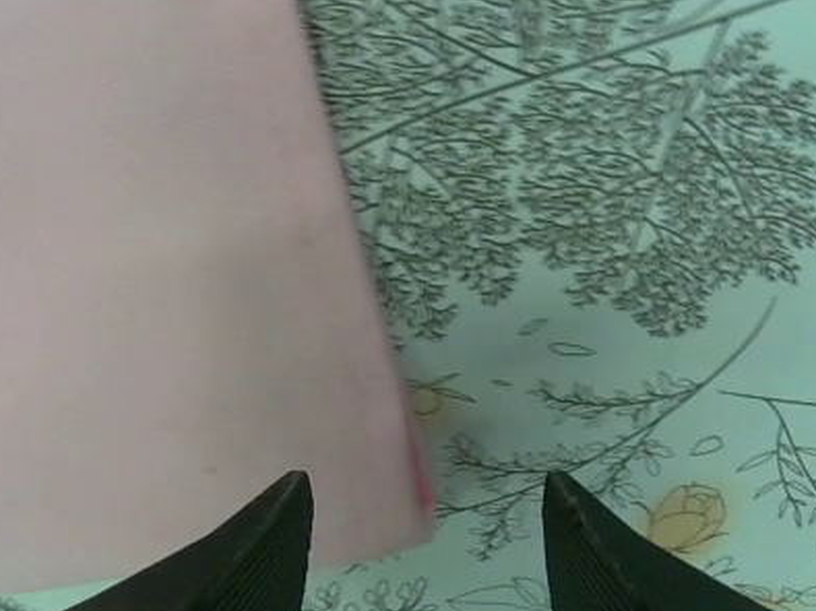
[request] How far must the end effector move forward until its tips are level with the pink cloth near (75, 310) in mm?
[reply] 39
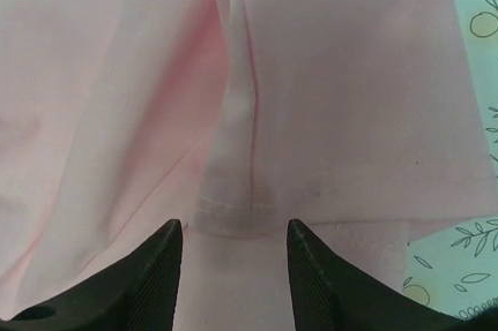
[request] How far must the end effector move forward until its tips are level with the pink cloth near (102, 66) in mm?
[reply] 57
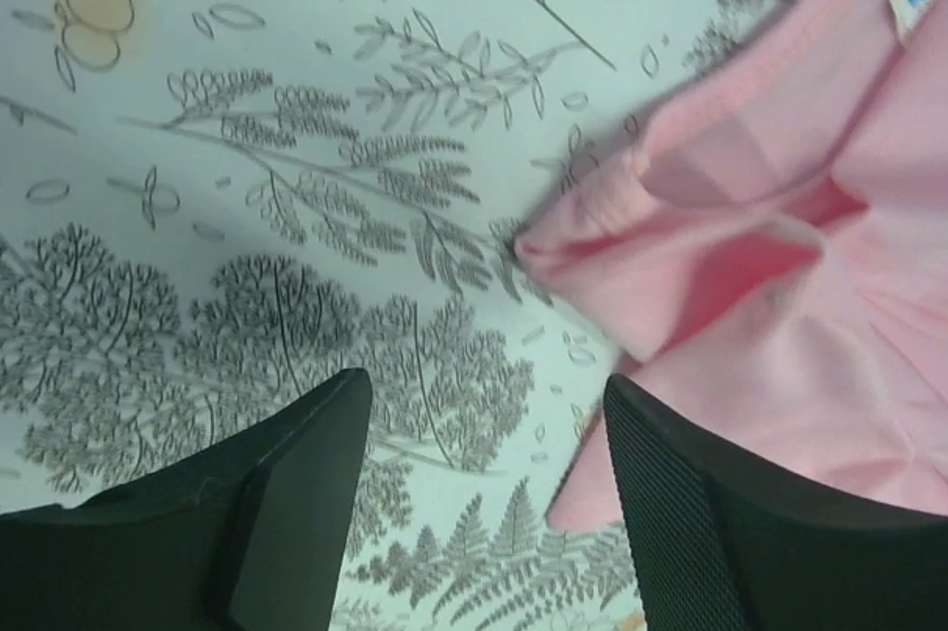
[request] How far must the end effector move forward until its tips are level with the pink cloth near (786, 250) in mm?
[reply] 44
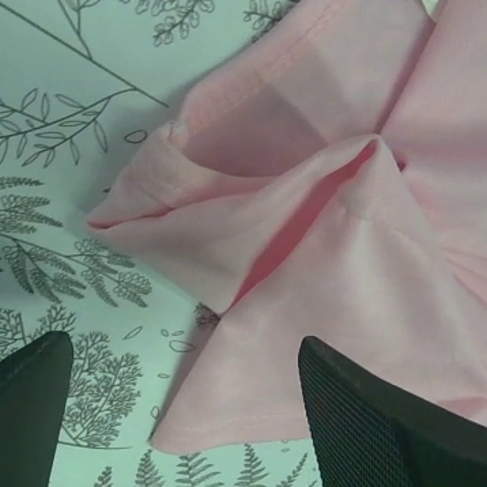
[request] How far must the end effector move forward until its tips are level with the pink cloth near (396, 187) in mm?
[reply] 39
